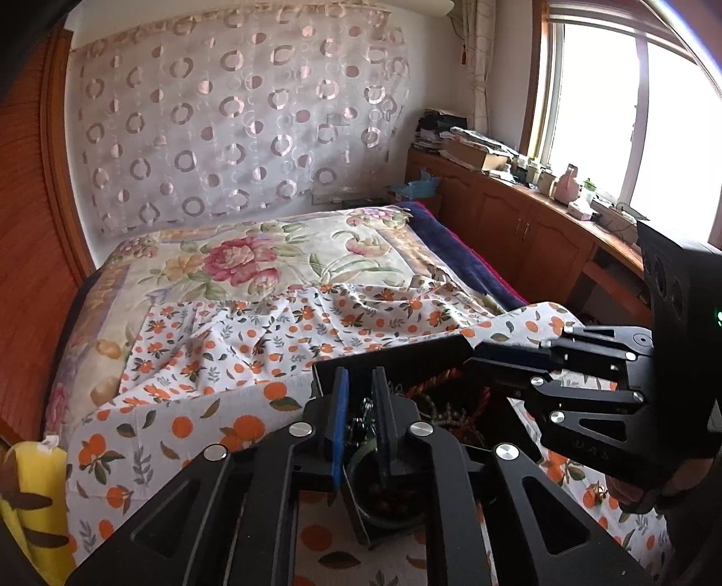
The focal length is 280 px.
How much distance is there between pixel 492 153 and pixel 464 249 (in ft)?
2.62

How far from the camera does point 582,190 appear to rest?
1.07 metres

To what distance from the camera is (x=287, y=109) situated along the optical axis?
1385mm

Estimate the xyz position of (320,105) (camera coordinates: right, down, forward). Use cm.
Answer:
(-25.9, -130.6, 144.0)

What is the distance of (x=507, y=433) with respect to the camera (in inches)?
6.62

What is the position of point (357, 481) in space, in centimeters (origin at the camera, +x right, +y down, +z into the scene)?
(-0.2, 12.2, 16.7)

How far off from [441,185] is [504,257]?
26.68 inches

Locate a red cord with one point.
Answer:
[440,377]

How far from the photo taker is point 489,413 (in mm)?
189

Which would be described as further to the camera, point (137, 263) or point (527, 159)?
point (527, 159)

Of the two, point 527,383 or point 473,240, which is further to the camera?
point 473,240

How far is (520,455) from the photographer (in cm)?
6.0

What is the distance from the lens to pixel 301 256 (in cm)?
91.6

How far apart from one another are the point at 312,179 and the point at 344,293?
53.54 inches

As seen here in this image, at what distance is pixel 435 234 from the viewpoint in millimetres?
1125

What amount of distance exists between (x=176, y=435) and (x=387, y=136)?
208.3 centimetres

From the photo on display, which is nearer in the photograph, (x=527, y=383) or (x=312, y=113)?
(x=527, y=383)

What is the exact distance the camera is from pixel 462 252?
1019 millimetres
